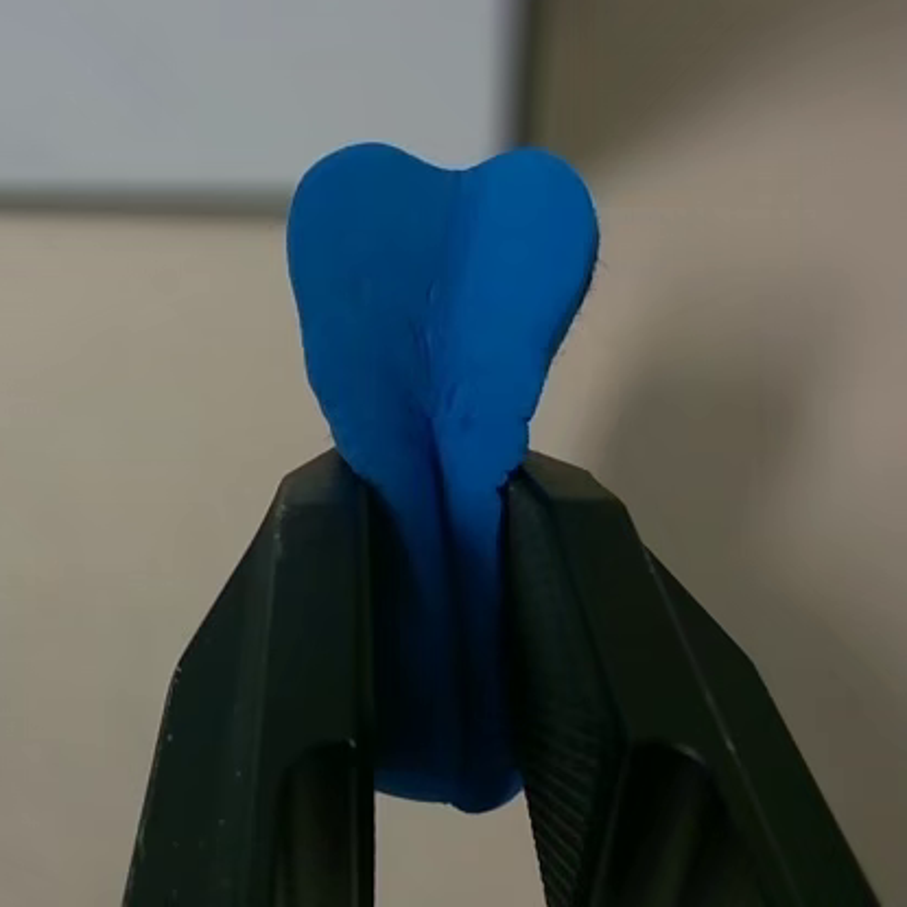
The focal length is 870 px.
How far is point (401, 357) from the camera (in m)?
0.091
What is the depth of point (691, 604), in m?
0.069
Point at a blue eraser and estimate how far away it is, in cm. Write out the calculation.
Position in the image: (438, 283)
Edge pixels: (426, 799), (445, 170)
Apparent size = sqrt((445 - 426)^2 + (799 - 170)^2) = 629 px
Actual size ≈ 6.5 cm
Distance from the camera = focal length * actual size / apparent size = 870 * 6.5 / 629 = 9.0 cm
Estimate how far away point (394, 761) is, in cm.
7.7
